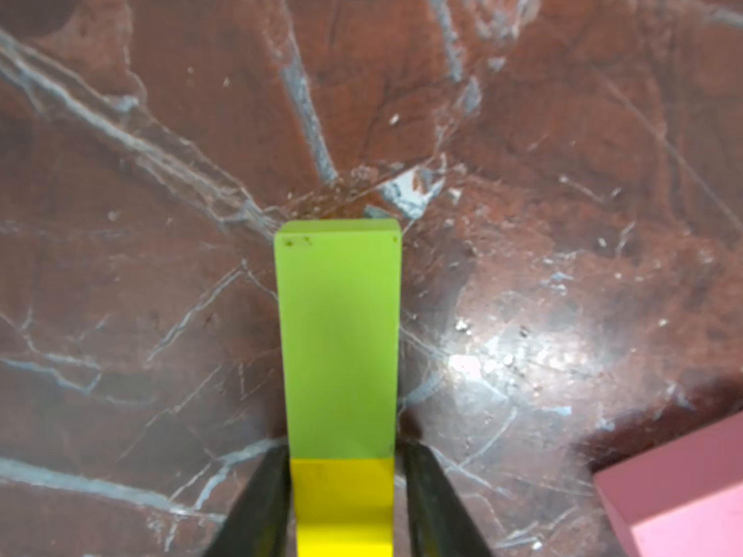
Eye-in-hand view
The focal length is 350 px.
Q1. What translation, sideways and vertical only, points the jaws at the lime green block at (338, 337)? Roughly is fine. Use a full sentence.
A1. The horizontal and vertical correction to target the lime green block at (338, 337) is 0.00 metres left and 0.04 metres up.

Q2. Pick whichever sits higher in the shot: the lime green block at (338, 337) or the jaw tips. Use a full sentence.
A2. The lime green block at (338, 337) is higher in the shot.

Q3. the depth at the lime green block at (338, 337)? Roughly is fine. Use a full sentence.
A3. The distance between the lens and the lime green block at (338, 337) is 0.07 metres.

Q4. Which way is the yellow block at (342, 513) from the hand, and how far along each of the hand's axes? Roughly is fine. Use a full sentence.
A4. The hand-frame displacement from the fingertips to the yellow block at (342, 513) is 0.00 metres left, 0.00 metres down and 0.01 metres back.

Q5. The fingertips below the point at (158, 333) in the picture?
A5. Yes.

